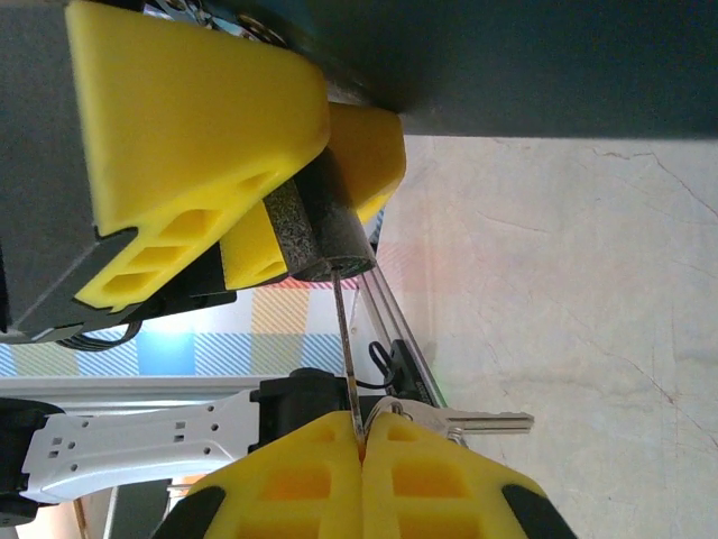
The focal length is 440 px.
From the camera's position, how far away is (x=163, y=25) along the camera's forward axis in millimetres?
65

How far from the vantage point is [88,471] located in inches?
13.78

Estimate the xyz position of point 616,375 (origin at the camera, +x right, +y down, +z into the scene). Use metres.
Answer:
(0.122, 0.048, 0.202)

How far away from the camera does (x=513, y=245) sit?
28.8cm

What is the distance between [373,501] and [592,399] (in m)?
0.196

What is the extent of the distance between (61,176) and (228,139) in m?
0.027

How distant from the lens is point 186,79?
0.066 meters

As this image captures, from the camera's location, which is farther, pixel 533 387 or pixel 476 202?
pixel 476 202

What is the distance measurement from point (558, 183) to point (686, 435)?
0.138 metres

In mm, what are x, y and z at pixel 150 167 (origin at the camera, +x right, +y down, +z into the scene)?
(-30, -15, 64)

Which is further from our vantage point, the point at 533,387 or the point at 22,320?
the point at 533,387

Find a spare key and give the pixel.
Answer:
(485, 425)

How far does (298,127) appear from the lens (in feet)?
0.236

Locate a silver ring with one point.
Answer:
(387, 407)

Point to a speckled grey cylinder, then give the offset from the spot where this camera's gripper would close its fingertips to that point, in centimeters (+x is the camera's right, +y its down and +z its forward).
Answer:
(320, 230), offset (-0.7, -4.2, -1.4)

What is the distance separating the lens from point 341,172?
0.089 m

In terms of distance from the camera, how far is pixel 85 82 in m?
0.062

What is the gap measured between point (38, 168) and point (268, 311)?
0.641m

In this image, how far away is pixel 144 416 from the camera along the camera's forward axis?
1.228 ft
